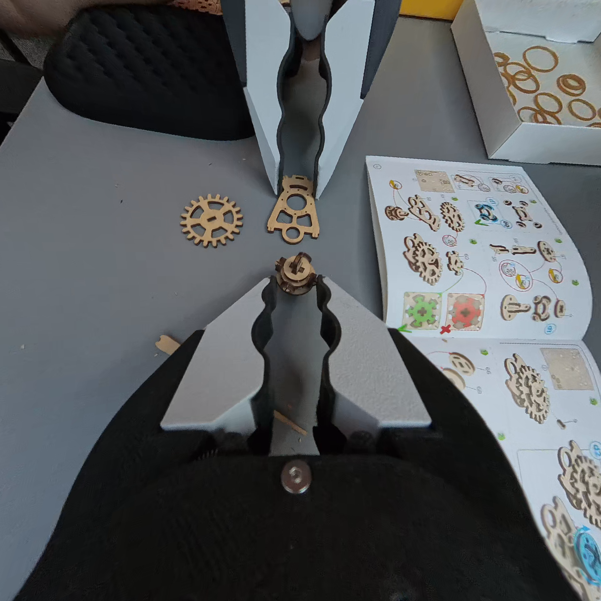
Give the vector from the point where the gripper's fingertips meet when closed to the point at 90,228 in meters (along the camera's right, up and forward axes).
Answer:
(-0.144, 0.037, 0.022)

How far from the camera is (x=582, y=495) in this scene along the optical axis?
0.145m

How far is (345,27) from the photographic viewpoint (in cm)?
13.6

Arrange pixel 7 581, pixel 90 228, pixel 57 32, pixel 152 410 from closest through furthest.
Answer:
pixel 152 410 < pixel 7 581 < pixel 90 228 < pixel 57 32

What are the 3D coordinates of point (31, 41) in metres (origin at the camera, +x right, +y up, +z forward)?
(-1.291, 1.244, 1.209)

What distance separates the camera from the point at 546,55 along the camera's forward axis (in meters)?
0.274

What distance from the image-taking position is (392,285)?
0.162 metres

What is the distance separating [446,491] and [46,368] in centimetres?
20.1

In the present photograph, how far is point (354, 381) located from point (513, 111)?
25.8cm

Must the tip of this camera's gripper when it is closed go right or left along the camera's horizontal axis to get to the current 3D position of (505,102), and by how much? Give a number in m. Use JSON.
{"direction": "right", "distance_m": 0.167}

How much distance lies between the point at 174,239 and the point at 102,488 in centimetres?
15.7

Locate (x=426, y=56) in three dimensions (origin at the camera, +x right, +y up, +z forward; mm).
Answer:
(130, 251, 260)

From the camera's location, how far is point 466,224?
0.603 feet

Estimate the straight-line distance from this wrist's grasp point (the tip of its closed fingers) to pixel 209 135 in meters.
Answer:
0.148

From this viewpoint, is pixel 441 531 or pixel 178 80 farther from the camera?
pixel 178 80

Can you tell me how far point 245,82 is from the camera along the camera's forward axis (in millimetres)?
149

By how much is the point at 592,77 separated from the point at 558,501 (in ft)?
1.331

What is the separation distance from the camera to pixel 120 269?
168 mm

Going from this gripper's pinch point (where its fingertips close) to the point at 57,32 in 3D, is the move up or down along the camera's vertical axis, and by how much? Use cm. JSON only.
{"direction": "up", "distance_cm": 22.8}

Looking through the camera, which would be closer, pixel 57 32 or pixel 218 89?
pixel 218 89

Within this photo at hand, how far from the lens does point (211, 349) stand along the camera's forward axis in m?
0.086

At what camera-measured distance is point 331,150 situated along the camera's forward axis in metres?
0.167

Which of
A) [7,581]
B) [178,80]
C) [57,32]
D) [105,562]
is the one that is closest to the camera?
[105,562]

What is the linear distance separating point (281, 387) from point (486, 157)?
0.858 ft

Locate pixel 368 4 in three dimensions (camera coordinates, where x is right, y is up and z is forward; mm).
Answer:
(36, 155, 132)

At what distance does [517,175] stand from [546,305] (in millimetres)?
123
